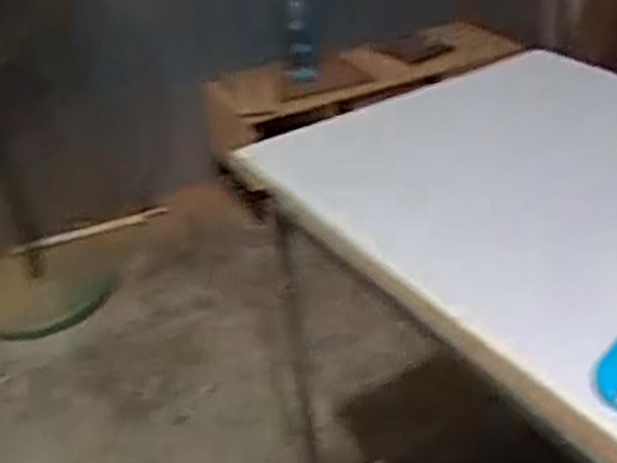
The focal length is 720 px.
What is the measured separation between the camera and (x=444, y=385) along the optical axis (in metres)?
1.832

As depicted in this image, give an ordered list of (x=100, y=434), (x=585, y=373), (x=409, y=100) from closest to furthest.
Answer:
(x=409, y=100) → (x=585, y=373) → (x=100, y=434)

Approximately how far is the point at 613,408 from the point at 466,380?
1.158 metres

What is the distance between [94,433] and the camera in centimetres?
201.0

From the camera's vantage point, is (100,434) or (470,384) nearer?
(470,384)

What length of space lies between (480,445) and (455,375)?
0.607 ft

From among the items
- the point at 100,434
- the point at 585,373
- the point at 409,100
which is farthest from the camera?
the point at 100,434

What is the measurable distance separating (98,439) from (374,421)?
2.560 feet

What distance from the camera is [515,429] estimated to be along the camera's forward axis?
179.6cm

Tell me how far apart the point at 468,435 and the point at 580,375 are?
0.331m

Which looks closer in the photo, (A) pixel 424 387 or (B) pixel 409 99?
(B) pixel 409 99

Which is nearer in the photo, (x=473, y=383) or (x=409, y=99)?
(x=409, y=99)

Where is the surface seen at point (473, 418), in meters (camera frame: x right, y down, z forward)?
(0.419, 0.474, 1.812)

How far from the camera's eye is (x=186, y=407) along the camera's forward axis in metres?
2.100

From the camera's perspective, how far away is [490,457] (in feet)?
5.880

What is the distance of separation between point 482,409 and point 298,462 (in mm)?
544

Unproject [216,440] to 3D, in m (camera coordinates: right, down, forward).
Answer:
(-0.255, 0.577, 1.983)

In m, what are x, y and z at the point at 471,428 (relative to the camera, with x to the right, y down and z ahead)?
(0.414, 0.499, 1.812)

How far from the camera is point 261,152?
1.416 m

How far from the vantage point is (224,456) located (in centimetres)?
196.5

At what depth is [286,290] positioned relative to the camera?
240.5cm

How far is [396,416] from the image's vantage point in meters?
1.847

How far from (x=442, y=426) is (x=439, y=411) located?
0.121ft
